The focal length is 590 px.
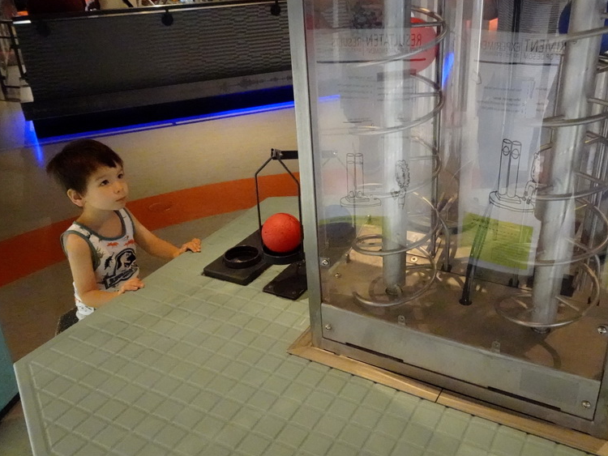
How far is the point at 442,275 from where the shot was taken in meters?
0.75

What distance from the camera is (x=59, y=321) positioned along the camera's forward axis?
1.31 m

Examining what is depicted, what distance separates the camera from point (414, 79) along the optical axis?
65cm

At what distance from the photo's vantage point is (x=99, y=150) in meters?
1.15

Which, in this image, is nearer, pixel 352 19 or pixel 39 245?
pixel 352 19

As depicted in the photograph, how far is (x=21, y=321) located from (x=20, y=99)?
243 centimetres

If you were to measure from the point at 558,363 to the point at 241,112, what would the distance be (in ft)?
9.40

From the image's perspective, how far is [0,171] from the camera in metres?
2.52

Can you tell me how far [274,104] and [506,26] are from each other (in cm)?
294

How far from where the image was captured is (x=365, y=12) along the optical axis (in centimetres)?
62

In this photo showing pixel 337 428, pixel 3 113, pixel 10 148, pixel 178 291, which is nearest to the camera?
pixel 337 428

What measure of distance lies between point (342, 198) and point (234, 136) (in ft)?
7.10

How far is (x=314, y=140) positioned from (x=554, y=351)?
1.14 ft

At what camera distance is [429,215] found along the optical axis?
2.47 ft

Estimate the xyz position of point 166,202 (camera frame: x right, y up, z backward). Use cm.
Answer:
(-48, 9, -209)

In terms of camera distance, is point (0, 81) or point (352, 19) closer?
point (352, 19)

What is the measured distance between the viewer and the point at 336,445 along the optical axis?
61cm

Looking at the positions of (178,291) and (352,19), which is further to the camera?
(178,291)

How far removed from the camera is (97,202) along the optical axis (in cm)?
115

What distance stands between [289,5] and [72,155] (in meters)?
0.70

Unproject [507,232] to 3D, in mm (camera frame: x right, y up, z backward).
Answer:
(233, -5, -658)

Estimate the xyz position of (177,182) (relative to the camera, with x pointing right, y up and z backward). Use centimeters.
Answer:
(-48, 17, -227)

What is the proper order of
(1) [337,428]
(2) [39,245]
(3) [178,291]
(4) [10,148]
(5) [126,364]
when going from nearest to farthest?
(1) [337,428], (5) [126,364], (3) [178,291], (2) [39,245], (4) [10,148]
